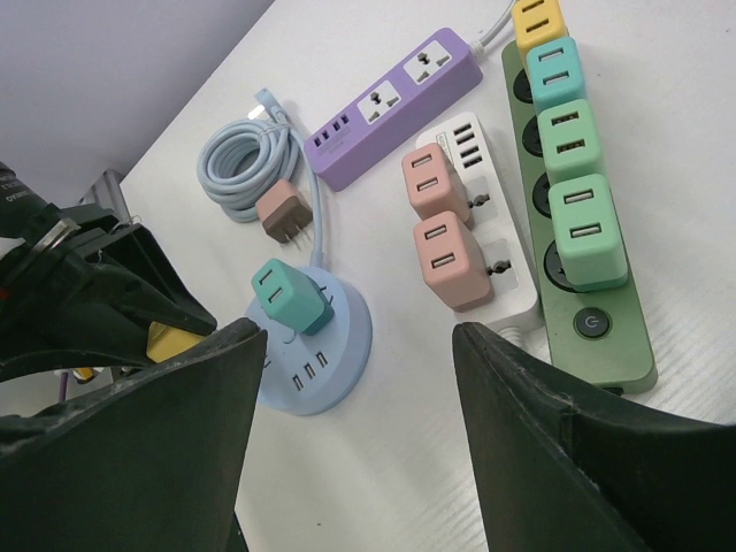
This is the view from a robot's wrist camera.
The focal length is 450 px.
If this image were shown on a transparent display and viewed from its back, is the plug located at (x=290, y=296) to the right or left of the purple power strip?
right
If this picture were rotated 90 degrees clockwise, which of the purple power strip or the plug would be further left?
the plug
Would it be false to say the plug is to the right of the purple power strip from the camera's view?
yes
